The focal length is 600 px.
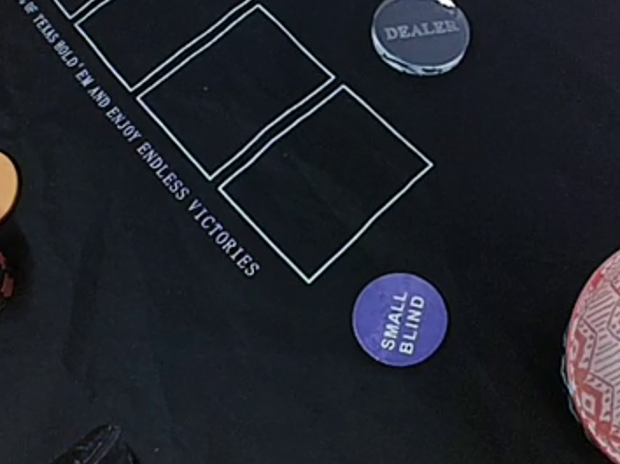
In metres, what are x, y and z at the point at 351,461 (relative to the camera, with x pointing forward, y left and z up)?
(0.274, -0.018, -0.111)

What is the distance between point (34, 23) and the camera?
0.353 meters

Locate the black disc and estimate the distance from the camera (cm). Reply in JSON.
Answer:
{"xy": [421, 34], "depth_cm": 34.2}

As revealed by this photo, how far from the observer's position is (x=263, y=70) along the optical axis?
13.35 inches

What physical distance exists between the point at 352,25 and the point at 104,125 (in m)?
0.161

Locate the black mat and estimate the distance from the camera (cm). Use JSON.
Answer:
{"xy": [550, 144], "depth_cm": 32.4}

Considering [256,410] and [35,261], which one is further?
[35,261]

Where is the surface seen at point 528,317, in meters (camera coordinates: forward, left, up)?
(0.293, -0.111, -0.046)

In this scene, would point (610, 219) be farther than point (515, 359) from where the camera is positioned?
Yes

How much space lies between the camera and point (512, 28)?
0.349 metres

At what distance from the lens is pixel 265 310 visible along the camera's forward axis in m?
0.297

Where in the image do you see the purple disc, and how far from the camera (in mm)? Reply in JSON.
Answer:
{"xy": [398, 317], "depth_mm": 293}

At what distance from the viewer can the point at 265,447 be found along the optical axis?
0.276m

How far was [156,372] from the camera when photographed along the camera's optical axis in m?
0.288

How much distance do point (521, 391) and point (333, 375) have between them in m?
0.094

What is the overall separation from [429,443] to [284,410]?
0.072 m

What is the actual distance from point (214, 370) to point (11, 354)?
0.112 meters

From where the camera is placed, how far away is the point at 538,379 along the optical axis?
0.930 feet

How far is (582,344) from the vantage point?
0.272 meters

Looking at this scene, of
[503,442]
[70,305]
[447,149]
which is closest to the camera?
[503,442]
